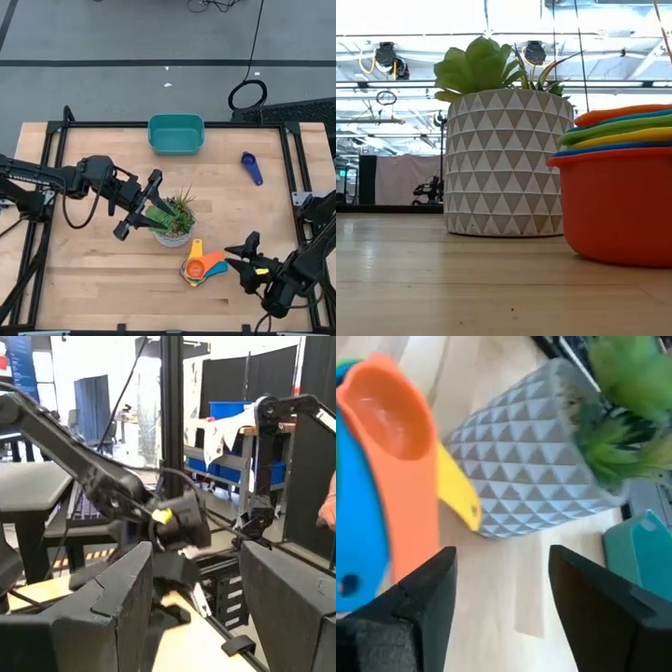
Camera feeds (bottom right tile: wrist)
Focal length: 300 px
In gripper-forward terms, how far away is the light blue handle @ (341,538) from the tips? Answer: 1.7 centimetres
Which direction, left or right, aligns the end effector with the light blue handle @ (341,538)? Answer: left
